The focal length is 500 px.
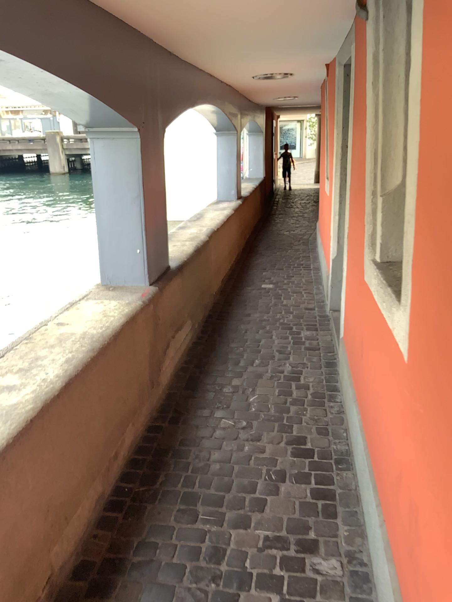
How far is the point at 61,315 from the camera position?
2.44 m

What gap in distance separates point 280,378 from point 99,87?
1.94m

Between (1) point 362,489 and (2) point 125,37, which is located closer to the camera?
(1) point 362,489

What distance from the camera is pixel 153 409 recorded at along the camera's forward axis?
282 centimetres

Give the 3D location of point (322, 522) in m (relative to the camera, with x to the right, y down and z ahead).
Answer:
(0.38, 0.90, 1.98)

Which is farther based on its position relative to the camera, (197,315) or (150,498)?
(197,315)

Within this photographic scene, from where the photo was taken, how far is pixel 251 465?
7.65ft

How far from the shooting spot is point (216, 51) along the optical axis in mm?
3170

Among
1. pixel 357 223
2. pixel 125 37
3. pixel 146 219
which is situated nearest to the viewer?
pixel 125 37

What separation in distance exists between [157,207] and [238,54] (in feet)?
3.91

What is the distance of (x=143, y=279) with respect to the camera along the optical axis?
2.95 meters

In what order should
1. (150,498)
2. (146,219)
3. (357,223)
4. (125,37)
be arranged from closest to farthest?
(150,498)
(125,37)
(357,223)
(146,219)

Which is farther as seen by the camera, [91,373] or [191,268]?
[191,268]

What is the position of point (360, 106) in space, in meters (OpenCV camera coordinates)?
(0.68, -0.95, 2.54)

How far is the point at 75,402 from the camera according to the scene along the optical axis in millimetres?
1885

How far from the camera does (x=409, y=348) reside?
3.91 ft

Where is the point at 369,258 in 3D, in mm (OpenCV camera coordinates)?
(577, -143, 2006)

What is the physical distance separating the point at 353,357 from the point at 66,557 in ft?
5.10

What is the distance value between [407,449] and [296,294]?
3.46 meters

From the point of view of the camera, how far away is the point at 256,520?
2.01 m

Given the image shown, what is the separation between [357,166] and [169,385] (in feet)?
5.52

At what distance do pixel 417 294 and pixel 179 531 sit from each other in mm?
1403

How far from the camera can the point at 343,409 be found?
106 inches
